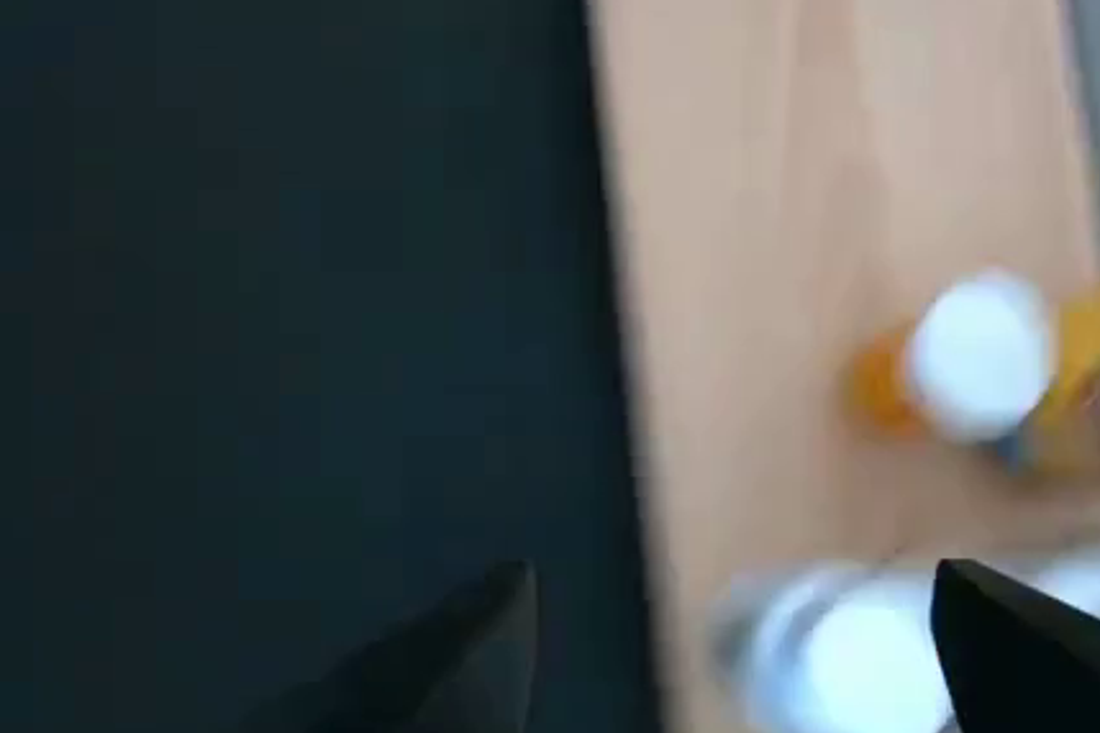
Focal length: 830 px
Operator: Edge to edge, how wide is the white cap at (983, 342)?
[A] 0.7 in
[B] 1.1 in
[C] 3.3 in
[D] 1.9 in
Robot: [D] 1.9 in
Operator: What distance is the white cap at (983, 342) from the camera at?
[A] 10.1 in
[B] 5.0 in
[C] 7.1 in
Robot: [A] 10.1 in
